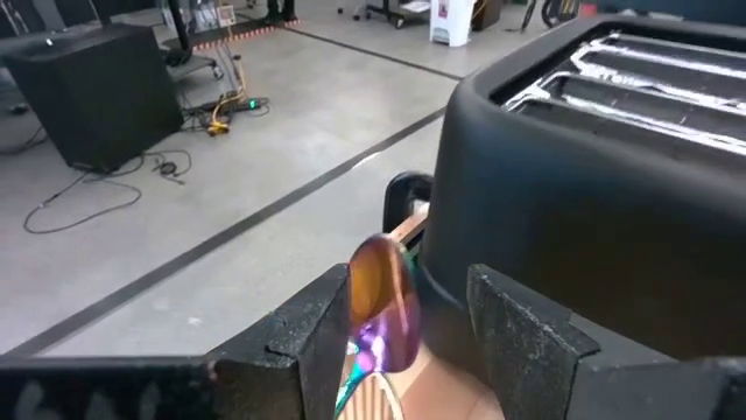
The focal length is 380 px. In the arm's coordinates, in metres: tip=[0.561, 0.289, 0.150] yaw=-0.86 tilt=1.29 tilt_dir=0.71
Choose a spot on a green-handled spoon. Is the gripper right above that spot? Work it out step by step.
Green-handled spoon: at (382, 291)
Going straight down, the gripper lands at: (411, 279)
Error right in the image: about -0.008 m
Error up in the image: about -0.002 m
Image right, in the arm's axes = (cos(yaw), sin(yaw)) = (cos(-0.86), sin(-0.86)) = (0.652, -0.758)
Image up, in the arm's axes = (-sin(yaw), cos(yaw)) = (0.758, 0.652)
Move = error right * image right + error up * image up = -0.008 * (0.652, -0.758) + (-0.002) * (0.758, 0.652) = (-0.007, 0.005) m
Target = tip + move = (0.561, 0.289) + (-0.007, 0.005) = (0.554, 0.294) m
Distance to move = sqrt((-0.007)^2 + 0.005^2) = 0.009 m
Lined up (within 0.02 m)? 0.009 < 0.02, so yes
